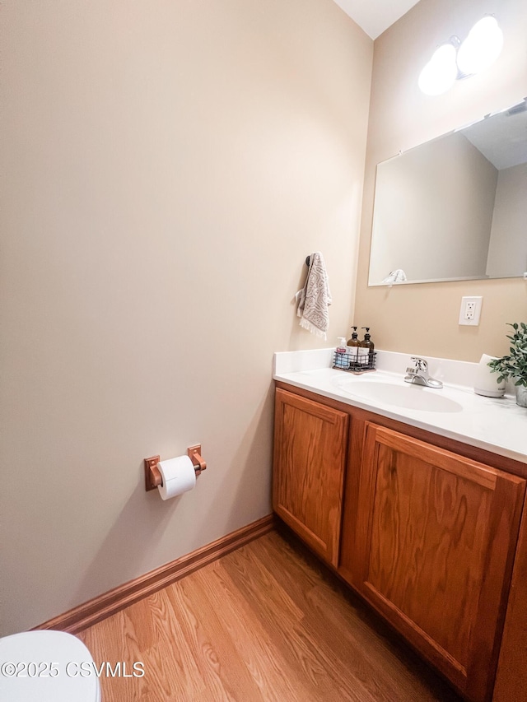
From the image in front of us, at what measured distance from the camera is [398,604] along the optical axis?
0.90 meters

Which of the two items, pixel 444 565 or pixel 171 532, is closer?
pixel 444 565

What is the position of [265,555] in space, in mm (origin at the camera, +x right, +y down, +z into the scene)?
(10, 986, 1340)

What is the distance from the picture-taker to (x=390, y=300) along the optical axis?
1498 mm

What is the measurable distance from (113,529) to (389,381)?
1306mm

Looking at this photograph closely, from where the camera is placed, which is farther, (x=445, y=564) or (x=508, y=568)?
(x=445, y=564)

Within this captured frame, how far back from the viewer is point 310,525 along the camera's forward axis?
1.22 m

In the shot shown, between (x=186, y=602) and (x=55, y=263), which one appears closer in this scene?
(x=55, y=263)

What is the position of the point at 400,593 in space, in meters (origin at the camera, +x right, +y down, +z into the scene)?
(0.44, 0.77, 0.89)

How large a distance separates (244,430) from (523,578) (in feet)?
3.24

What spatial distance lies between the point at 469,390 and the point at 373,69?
175 centimetres

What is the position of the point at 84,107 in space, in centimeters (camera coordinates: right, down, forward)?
(-53, -73, 83)

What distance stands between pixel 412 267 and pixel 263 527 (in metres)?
1.55

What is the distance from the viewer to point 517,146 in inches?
42.1

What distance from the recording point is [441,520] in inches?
30.4

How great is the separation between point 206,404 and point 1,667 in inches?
31.9

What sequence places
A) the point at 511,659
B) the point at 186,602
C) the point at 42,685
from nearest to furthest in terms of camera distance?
the point at 42,685, the point at 511,659, the point at 186,602

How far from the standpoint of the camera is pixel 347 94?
4.73ft

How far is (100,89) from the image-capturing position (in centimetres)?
85

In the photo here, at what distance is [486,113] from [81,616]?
2468mm

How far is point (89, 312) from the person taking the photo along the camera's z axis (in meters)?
0.91

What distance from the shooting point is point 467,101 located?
118 centimetres

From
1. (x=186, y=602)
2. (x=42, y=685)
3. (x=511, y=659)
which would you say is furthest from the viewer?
(x=186, y=602)
